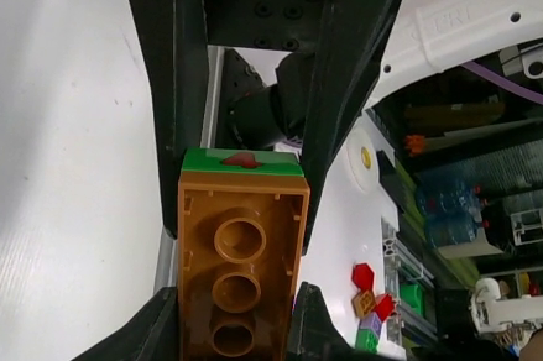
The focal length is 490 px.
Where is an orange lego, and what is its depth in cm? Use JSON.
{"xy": [240, 216], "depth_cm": 12.1}
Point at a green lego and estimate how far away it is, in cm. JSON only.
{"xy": [199, 158], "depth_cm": 13.4}
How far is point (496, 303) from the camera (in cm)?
102.5
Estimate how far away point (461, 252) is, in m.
4.331
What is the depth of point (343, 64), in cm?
12.1
